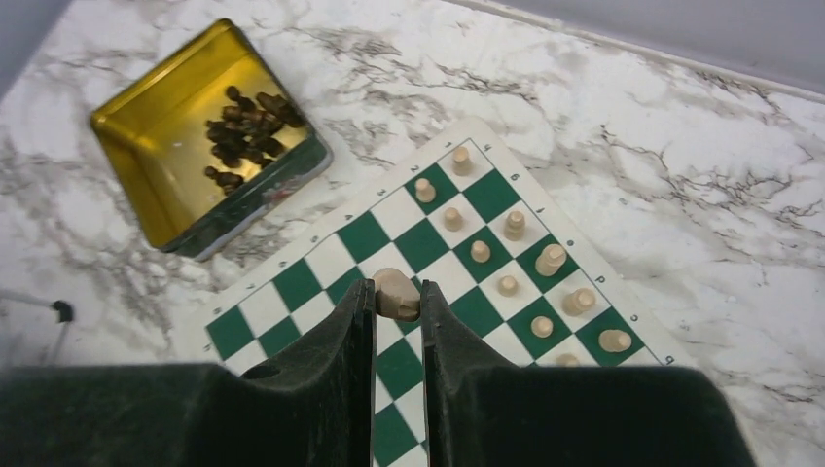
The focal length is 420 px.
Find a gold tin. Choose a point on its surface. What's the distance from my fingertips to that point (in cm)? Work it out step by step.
Where the fingertips would meet: at (399, 289), depth ~ 14.9 cm
Gold tin: at (254, 209), depth ~ 38.4 cm
Forward = object depth - fingertip depth = 38.4 - 14.9 = 23.5 cm
Right of the fingertips ~ -14.1 cm
Down from the fingertips ~ -4.3 cm
Straight-line distance = sqrt(forward**2 + right**2 + down**2) = sqrt(23.5**2 + (-14.1)**2 + (-4.3)**2) = 27.7 cm
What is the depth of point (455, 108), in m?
0.395
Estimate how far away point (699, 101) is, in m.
0.358
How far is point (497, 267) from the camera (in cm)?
35.1
